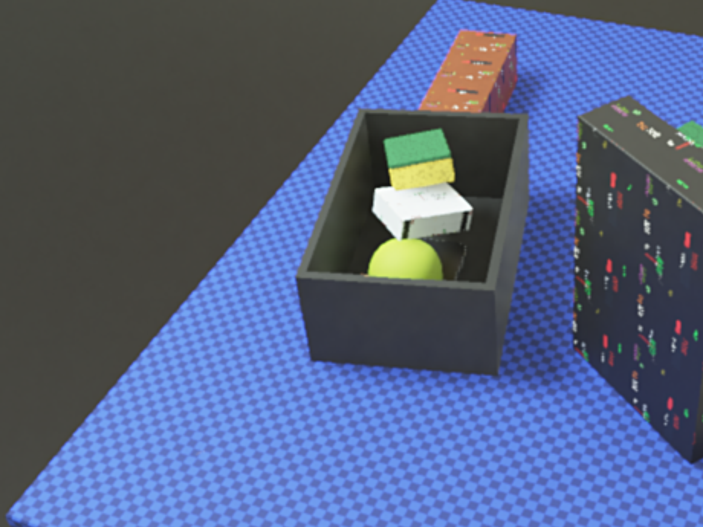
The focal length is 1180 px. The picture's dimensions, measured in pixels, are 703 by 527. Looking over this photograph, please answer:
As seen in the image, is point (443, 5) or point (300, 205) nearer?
point (300, 205)

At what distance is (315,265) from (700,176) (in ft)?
1.38

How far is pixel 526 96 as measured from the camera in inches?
62.55

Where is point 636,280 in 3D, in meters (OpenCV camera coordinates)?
(0.256, 0.015, 1.053)

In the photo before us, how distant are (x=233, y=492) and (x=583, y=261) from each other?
403 mm

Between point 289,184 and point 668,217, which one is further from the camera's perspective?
point 289,184

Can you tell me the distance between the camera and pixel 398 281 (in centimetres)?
115.5

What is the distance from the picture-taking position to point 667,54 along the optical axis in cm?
163.2

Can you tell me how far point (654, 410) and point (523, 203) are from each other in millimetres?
329

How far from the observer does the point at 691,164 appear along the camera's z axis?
967 mm

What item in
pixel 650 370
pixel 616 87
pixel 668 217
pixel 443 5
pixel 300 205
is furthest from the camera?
pixel 443 5

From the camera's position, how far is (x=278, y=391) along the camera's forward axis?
4.026ft

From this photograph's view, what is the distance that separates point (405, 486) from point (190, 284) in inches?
56.94

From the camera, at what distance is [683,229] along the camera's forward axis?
0.95m

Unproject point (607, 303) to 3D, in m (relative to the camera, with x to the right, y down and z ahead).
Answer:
(0.244, 0.038, 1.119)

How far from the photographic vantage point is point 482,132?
1.37 metres

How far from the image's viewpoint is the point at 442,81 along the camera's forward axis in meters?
1.50

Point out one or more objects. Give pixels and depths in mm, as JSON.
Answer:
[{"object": "box", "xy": [667, 274], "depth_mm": 1002}, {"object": "sponge", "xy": [419, 161], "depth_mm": 1260}]
